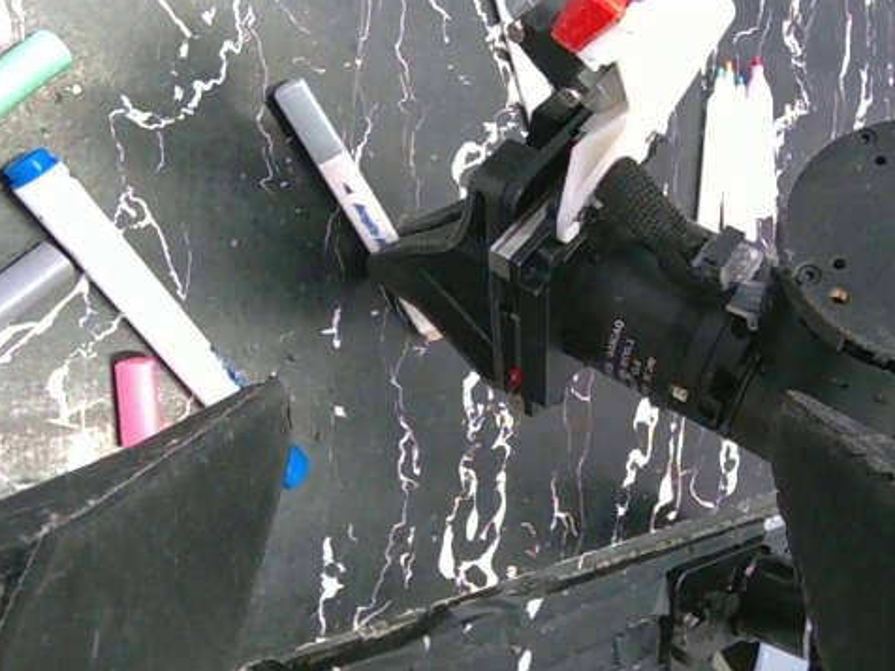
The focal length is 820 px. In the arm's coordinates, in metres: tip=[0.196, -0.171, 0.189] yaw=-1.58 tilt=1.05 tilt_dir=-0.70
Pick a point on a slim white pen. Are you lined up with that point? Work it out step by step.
Slim white pen: at (49, 192)
Where the gripper would land, going straight down: (151, 315)
Offset right in the image ≈ -0.027 m
Offset up in the image ≈ 0.040 m
Image right, in the arm's axes = (cos(yaw), sin(yaw)) = (cos(-1.58), sin(-1.58)) = (-0.009, -1.000)
Image up, in the arm's axes = (-sin(yaw), cos(yaw)) = (1.000, -0.009)
Move = offset right × image right + offset up × image up = -0.027 × (-0.009, -1.000) + 0.040 × (1.000, -0.009) = (0.040, 0.027) m
New position = tip + move = (0.196, -0.171) + (0.040, 0.027) = (0.236, -0.144) m
Distance to move = √(0.040² + 0.027²) = 0.048 m
Lined up (within 0.02 m)? 0.048 ≥ 0.02, so no
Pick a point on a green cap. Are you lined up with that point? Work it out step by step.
Green cap: at (32, 61)
Where the gripper would land, going straight down: (151, 315)
Offset right in the image ≈ -0.028 m
Offset up in the image ≈ 0.078 m
Image right, in the arm's axes = (cos(yaw), sin(yaw)) = (cos(-1.58), sin(-1.58)) = (-0.009, -1.000)
Image up, in the arm's axes = (-sin(yaw), cos(yaw)) = (1.000, -0.009)
Move = offset right × image right + offset up × image up = -0.028 × (-0.009, -1.000) + 0.078 × (1.000, -0.009) = (0.078, 0.027) m
New position = tip + move = (0.196, -0.171) + (0.078, 0.027) = (0.274, -0.144) m
Distance to move = √(0.078² + 0.027²) = 0.083 m
Lined up (within 0.02 m)? 0.083 ≥ 0.02, so no
